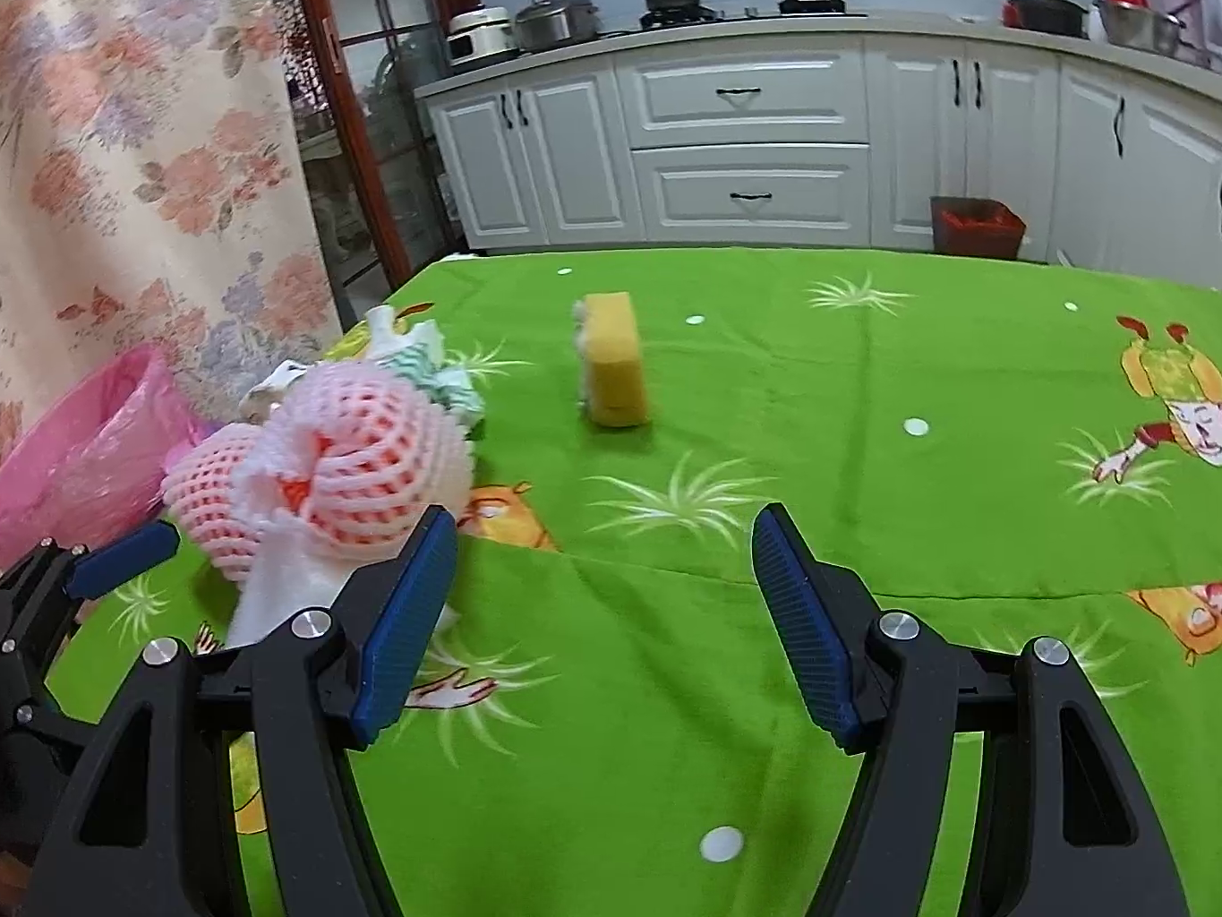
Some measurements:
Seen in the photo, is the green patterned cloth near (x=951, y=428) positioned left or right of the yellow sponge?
right
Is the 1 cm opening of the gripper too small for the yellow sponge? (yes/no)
yes
